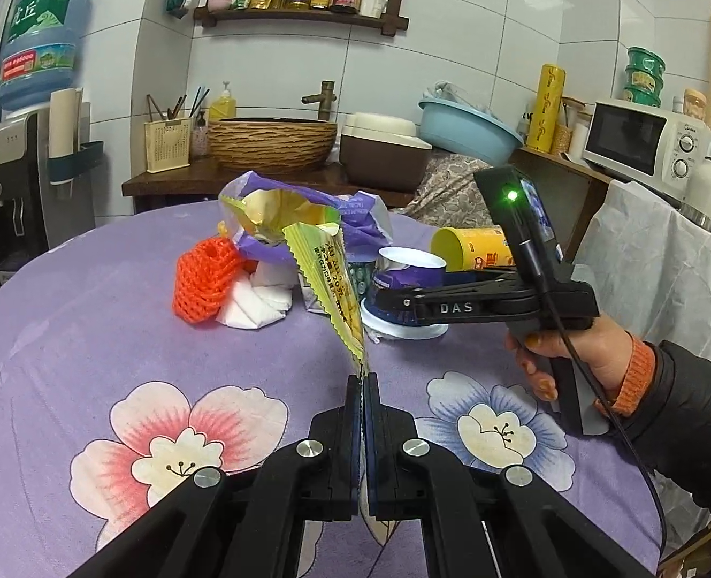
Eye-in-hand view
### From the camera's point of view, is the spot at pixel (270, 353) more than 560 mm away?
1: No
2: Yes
1: No

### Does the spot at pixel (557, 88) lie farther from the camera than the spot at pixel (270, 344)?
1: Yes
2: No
1: Yes

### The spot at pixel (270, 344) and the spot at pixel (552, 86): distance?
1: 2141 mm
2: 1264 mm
2: 1264 mm

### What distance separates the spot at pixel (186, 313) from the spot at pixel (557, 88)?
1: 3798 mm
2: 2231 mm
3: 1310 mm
3: 1310 mm

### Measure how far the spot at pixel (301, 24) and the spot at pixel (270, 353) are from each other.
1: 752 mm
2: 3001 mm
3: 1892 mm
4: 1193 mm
4: 1193 mm

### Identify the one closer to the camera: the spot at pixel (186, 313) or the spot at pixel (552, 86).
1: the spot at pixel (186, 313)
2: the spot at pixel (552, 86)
1: the spot at pixel (186, 313)

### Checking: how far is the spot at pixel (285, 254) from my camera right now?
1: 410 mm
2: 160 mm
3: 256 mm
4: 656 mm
3: 256 mm

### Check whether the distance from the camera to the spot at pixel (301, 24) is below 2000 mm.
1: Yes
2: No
1: Yes

